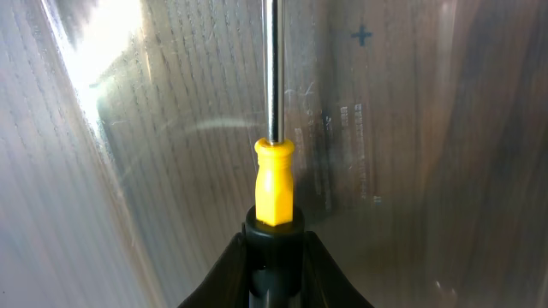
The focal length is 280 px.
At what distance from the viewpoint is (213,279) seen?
6.5 centimetres

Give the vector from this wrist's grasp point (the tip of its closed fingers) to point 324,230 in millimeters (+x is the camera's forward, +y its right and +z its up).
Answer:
(17, 22, 4)

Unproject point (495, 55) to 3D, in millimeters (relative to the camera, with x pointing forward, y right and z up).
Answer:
(85, 69, 30)

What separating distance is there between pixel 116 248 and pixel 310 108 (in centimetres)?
10.6

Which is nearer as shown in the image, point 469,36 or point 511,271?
point 469,36

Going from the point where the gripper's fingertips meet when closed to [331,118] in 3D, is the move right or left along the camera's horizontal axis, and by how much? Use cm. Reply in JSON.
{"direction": "right", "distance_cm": 2.1}

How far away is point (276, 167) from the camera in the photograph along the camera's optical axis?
0.245 ft

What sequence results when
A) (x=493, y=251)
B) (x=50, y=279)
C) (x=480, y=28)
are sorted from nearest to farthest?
1. (x=480, y=28)
2. (x=493, y=251)
3. (x=50, y=279)

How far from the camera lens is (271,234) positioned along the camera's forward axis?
7.6 centimetres

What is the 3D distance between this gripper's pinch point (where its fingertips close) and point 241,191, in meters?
0.027

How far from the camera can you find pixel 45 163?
11.3 cm

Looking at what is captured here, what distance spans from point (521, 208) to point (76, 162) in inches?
6.77

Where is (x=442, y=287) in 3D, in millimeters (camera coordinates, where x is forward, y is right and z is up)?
(116, 72, -57)

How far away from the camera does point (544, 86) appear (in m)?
0.086

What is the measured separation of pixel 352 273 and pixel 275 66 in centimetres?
9.2

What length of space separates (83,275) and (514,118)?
18.9cm

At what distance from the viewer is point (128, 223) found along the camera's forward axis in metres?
0.119

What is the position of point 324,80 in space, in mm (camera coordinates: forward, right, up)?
(92, 18, 24)

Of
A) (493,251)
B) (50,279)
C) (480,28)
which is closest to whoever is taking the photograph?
(480,28)

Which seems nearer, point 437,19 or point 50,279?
point 437,19

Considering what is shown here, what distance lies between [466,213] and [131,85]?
0.132m

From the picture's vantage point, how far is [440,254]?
11.0 cm

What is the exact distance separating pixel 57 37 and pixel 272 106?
0.268 feet

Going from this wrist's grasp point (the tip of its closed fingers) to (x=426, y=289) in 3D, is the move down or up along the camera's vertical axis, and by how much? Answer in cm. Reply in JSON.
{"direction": "down", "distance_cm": 2.3}

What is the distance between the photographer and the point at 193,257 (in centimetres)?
12.2

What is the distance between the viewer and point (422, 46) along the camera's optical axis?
8.6cm
